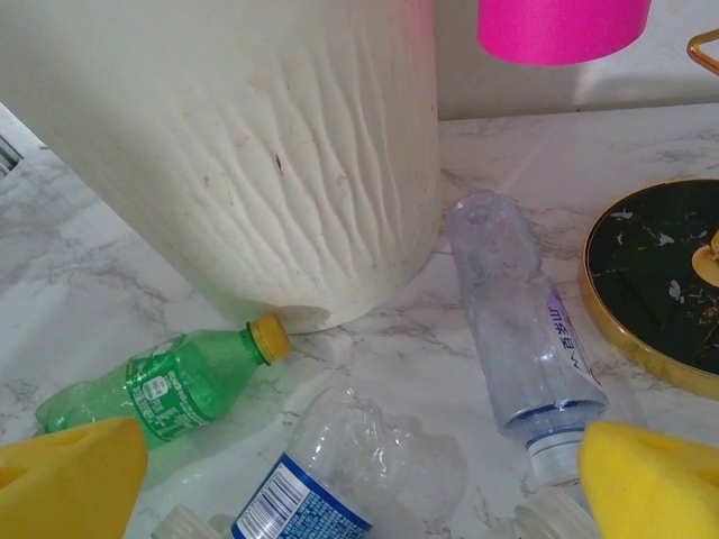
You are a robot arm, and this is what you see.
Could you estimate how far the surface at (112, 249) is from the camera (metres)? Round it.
Estimated at 0.45 metres.
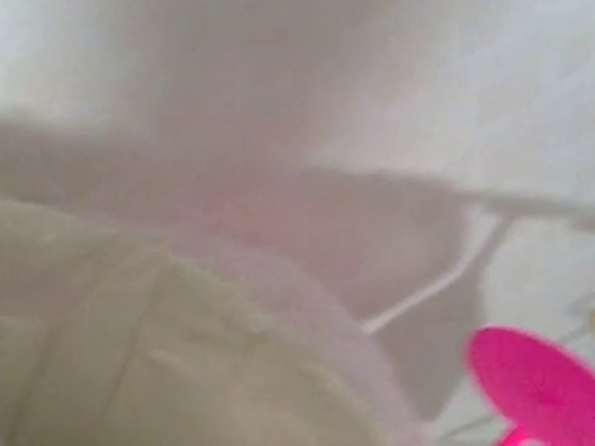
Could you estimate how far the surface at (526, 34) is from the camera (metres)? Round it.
Estimated at 0.39 metres.
